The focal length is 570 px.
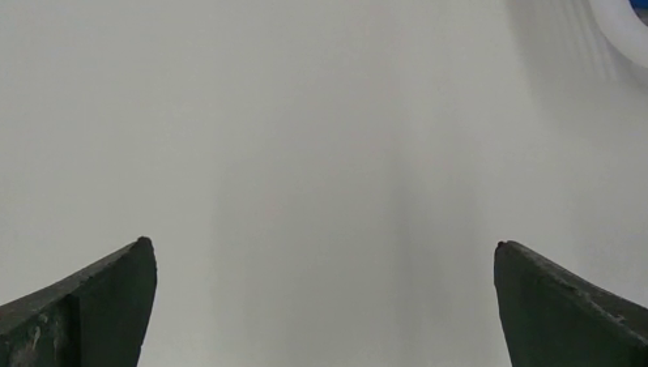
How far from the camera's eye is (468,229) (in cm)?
31.3

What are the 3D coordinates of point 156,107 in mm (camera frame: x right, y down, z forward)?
(-120, -54, 406)

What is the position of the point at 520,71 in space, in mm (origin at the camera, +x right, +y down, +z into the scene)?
(118, -67, 333)

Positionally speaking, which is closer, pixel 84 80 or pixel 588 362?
pixel 588 362

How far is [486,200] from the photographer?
315 mm

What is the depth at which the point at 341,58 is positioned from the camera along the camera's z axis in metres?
0.372

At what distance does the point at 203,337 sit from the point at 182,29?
225 millimetres

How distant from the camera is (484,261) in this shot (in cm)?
30.6

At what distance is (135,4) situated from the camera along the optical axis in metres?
0.444

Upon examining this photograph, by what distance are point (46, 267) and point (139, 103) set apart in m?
0.130

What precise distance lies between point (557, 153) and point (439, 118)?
0.230 feet

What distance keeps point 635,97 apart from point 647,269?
9.6 centimetres

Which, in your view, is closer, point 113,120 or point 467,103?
point 467,103

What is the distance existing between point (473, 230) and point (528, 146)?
5.8 cm

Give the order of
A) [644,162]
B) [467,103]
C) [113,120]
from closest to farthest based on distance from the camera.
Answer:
1. [644,162]
2. [467,103]
3. [113,120]

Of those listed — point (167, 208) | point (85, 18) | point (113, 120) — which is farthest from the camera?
point (85, 18)

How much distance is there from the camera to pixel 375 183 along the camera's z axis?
338 mm

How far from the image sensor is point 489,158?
322mm

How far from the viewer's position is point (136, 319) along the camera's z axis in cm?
13.6

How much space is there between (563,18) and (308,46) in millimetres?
162

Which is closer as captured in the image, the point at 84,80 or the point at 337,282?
the point at 337,282

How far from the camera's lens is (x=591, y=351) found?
0.094m

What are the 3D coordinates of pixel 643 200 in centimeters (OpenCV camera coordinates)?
(16.8, 0.9, 29.0)
